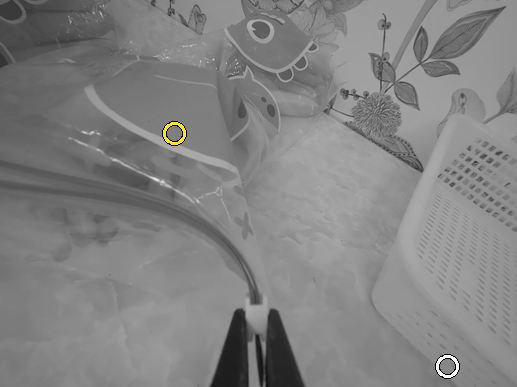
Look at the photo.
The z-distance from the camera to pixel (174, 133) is 13.8 centimetres.
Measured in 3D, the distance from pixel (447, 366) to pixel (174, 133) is 30.1 centimetres.
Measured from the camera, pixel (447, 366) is 22.1 centimetres away.
